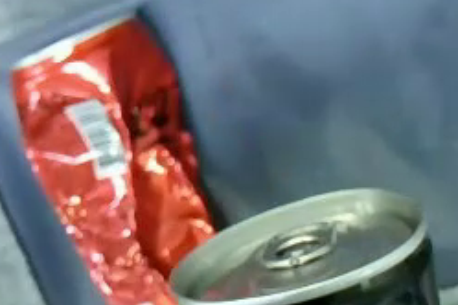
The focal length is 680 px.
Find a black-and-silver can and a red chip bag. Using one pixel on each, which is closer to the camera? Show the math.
Black-and-silver can: at (309, 302), depth ≈ 10.6 cm
Red chip bag: at (109, 146), depth ≈ 22.1 cm
Depths: 10.6 < 22.1
Answer: black-and-silver can
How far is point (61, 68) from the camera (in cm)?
21.2
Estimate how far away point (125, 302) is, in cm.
23.2
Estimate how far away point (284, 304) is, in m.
0.106
